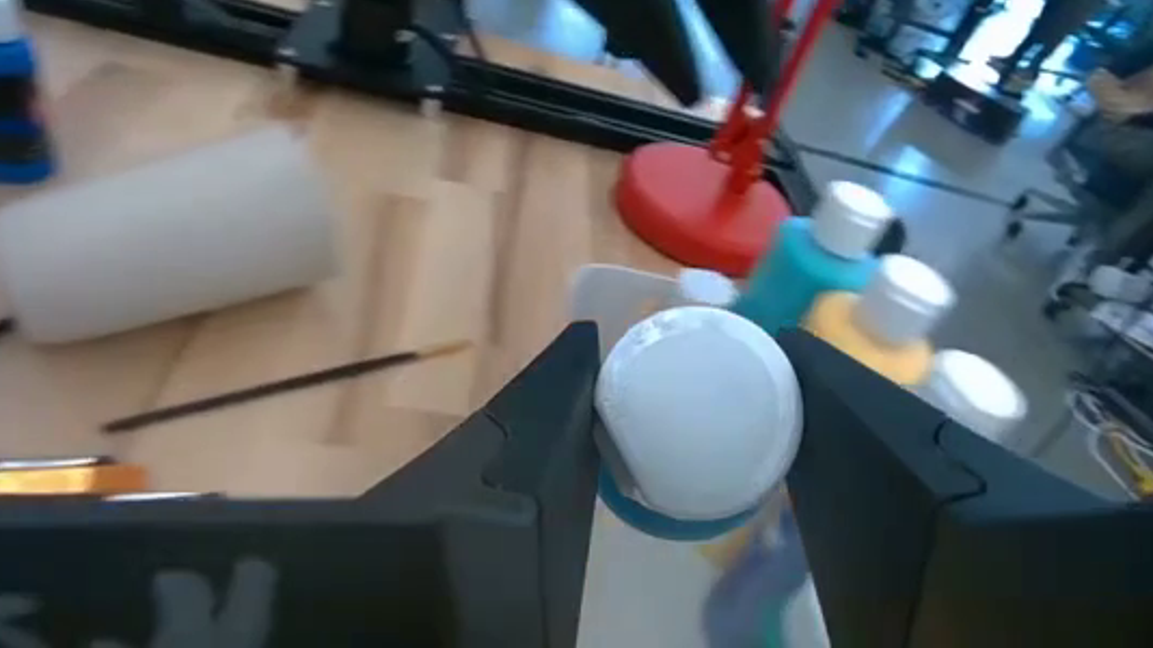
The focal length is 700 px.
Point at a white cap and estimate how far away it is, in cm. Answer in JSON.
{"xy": [696, 400], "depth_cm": 8.7}
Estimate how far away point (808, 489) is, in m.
0.09
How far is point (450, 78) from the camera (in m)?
0.56
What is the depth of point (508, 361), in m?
0.38
